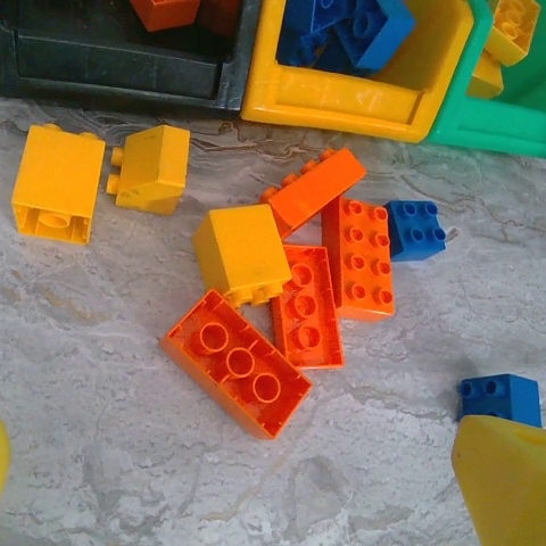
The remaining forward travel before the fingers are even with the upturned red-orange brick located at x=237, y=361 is 9.7 cm.
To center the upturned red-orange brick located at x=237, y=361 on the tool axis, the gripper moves 0.4 cm right and 5.1 cm down.
